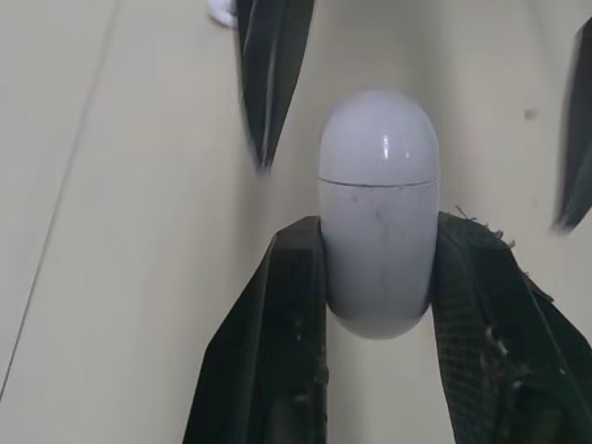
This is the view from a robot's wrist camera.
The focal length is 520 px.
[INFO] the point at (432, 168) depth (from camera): 81 millimetres
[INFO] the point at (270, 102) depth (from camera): 115 millimetres
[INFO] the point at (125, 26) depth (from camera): 319 millimetres
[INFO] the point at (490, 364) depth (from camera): 63 millimetres
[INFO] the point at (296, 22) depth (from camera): 122 millimetres
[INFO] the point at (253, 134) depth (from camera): 117 millimetres
